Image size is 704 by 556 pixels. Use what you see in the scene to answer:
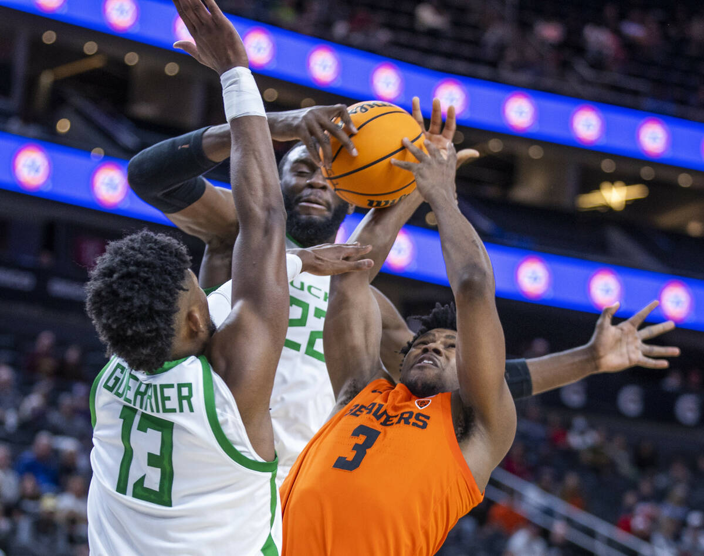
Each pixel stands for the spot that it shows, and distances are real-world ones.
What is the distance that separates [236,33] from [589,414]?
1471 cm

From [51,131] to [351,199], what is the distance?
12787 millimetres

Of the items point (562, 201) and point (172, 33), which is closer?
point (172, 33)

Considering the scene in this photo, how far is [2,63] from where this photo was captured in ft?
61.6

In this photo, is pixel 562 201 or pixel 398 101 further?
pixel 562 201

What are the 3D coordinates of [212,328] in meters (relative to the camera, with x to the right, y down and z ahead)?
(-0.40, 0.15, 2.27)

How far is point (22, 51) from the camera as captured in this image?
16.5 m

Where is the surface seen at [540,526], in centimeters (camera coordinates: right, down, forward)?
(255, 336, 1066)

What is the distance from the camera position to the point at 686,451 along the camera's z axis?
17.1 meters

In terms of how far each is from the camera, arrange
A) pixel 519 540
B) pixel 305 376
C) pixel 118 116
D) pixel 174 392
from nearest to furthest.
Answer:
pixel 174 392, pixel 305 376, pixel 519 540, pixel 118 116

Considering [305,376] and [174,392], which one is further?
[305,376]

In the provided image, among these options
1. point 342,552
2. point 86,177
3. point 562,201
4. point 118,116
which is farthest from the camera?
point 562,201

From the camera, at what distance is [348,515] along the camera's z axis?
8.78 feet

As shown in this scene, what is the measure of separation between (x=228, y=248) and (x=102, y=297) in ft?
5.45

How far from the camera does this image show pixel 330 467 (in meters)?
2.79

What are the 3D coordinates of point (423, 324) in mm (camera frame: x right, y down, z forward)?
(310, 202, 3436)

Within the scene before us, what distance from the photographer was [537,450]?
44.8ft

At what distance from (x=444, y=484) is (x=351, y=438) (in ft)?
1.25

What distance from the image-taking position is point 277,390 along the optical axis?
3465 mm

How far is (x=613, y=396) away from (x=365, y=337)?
45.8 feet

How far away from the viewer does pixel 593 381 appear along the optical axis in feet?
52.8

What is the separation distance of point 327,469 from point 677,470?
1296 cm

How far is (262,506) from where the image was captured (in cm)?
219
